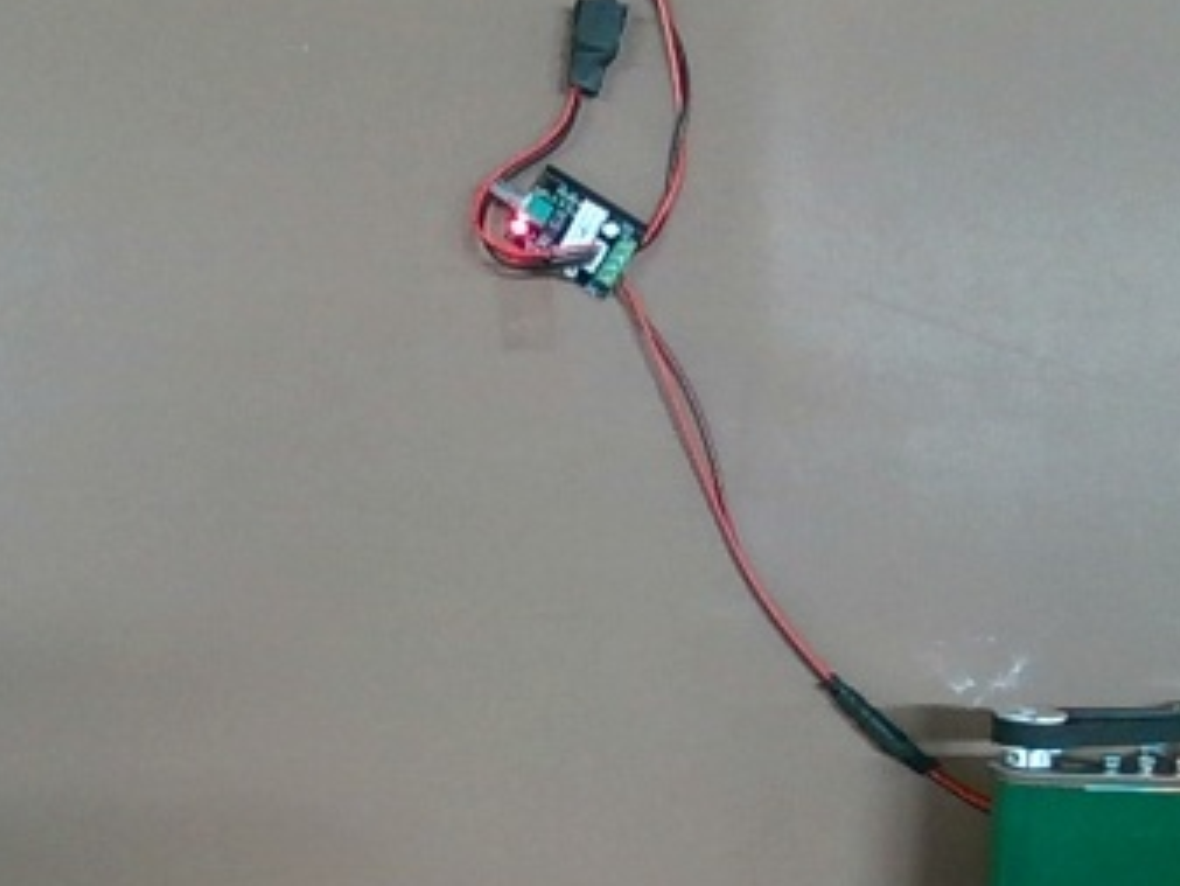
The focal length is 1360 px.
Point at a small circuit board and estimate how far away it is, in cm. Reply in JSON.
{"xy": [565, 218], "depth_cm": 55.3}
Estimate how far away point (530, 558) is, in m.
0.578
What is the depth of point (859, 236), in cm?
56.6
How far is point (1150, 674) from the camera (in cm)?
58.7
